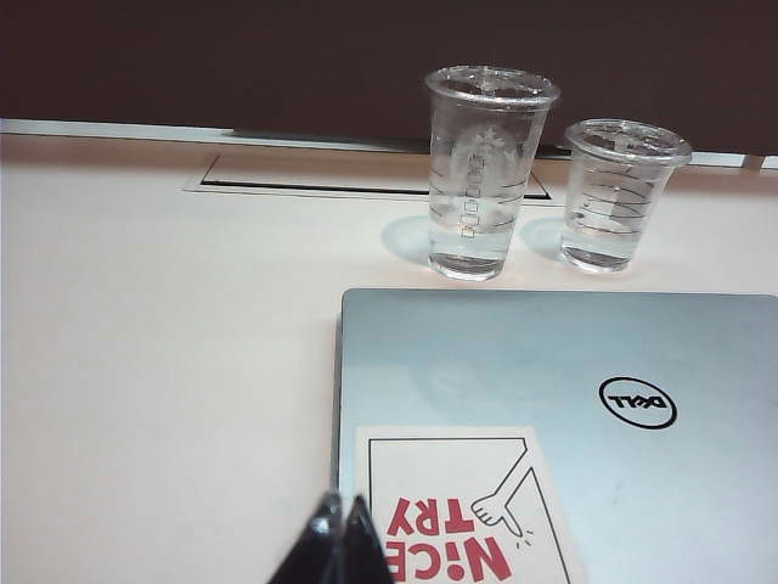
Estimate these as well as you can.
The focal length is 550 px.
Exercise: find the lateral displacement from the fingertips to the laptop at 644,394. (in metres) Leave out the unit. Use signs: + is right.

0.144

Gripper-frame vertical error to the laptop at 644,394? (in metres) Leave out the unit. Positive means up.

-0.119

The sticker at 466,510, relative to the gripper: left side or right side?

right

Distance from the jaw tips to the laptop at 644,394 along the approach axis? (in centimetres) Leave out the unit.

17.9

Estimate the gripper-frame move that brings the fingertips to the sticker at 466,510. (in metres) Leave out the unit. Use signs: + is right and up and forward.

[0.037, -0.117, 0.098]

